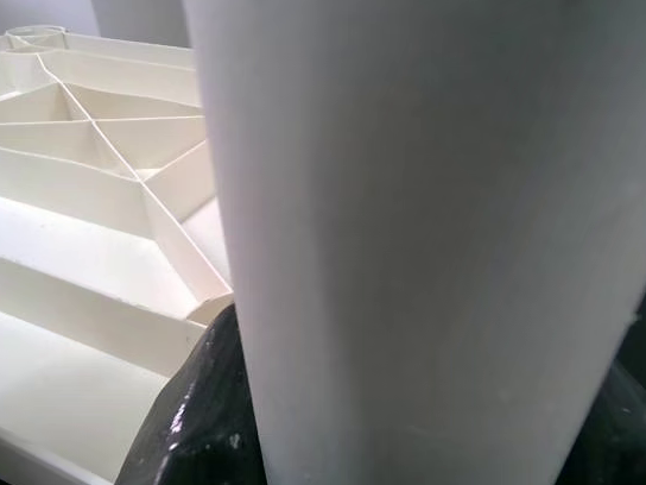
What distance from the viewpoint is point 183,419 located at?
0.057 meters

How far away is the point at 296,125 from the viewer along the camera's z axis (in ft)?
0.166

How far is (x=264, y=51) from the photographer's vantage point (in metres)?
0.049

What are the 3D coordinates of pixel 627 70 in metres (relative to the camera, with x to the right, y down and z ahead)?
(0.028, -0.016, 0.042)

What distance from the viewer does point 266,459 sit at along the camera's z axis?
60mm

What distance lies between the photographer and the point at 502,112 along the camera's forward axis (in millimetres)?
44

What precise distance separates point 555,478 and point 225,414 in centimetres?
4.1

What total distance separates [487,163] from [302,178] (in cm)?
1.9

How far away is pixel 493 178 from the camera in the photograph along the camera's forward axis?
1.82 inches

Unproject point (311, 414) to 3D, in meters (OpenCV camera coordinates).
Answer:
(-0.001, 0.019, 0.054)

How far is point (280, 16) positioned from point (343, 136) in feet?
0.042

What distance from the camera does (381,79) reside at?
4.5cm

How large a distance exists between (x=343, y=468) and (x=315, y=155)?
3.5 cm

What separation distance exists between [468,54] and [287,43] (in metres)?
0.018

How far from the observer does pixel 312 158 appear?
2.01 inches

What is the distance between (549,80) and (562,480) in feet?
0.153

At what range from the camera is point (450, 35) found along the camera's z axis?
42mm

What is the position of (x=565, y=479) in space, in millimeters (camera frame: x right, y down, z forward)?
(30, 29, 56)
